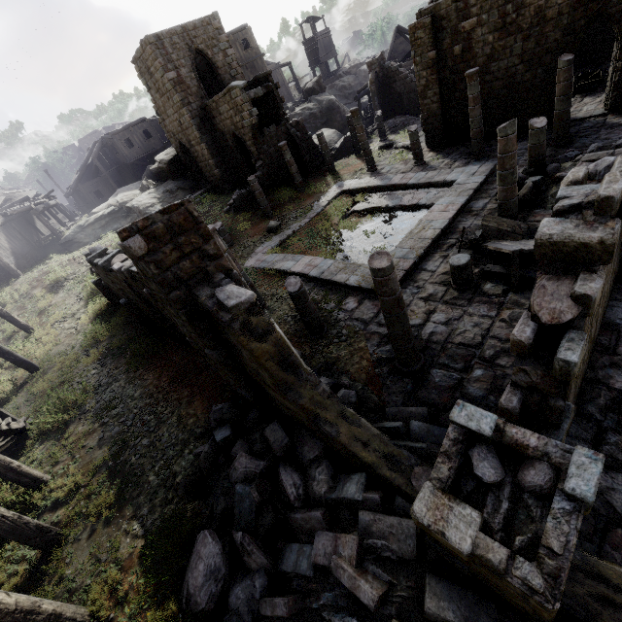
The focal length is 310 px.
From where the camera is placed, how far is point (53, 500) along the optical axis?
8336 millimetres

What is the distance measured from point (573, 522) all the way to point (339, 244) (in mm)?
13710

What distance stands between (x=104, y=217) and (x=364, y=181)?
22.5 m

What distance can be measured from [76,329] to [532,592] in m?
20.5

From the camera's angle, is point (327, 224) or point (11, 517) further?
point (327, 224)

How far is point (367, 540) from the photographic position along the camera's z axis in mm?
4762

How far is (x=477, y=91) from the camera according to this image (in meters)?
14.7

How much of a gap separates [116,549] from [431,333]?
356 inches

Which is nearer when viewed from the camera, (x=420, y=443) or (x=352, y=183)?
(x=420, y=443)

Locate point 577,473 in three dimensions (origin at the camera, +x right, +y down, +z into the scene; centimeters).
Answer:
(250, 153, 292)

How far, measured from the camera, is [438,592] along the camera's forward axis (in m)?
4.06

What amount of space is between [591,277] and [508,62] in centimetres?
1810

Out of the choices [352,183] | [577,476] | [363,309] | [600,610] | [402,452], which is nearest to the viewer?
[577,476]

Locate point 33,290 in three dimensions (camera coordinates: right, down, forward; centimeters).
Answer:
(-1899, -143, 2128)

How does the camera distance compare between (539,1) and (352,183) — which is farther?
(352,183)

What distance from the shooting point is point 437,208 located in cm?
1320

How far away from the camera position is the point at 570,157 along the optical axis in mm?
11891

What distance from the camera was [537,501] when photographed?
3.24m

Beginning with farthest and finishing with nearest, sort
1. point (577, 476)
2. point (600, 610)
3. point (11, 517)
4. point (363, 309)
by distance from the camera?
point (363, 309) > point (11, 517) > point (600, 610) > point (577, 476)

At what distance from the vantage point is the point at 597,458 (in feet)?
9.68

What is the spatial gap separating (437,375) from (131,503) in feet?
26.5

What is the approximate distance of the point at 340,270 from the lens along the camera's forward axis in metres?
12.5

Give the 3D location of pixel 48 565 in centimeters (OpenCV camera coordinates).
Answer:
(-589, 569, 697)
